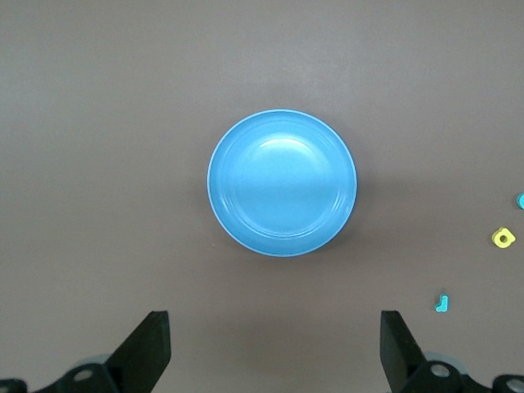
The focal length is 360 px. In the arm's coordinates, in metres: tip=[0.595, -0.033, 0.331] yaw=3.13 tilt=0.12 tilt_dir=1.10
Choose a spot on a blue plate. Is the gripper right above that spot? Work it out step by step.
Blue plate: pixel (282, 183)
Going straight down, the gripper lands at: (303, 182)
Gap right in the picture ~ -0.029 m
Gap up in the picture ~ -0.001 m
Picture right, in the arm's axes = (cos(yaw), sin(yaw)) = (cos(3.13), sin(3.13)) = (-1.000, 0.012)
Picture up, in the arm's axes = (-sin(yaw), cos(yaw)) = (-0.012, -1.000)
Move = gap right * picture right + gap up * picture up = -0.029 * (-1.000, 0.012) + (-0.001) * (-0.012, -1.000) = (0.029, 0.001) m
Goal = tip + move = (0.595, -0.033) + (0.029, 0.001) = (0.624, -0.032) m
Distance to move = sqrt(0.029**2 + 0.001**2) = 0.029 m
Lined up (within 0.02 m)? 0.029 >= 0.02, so no
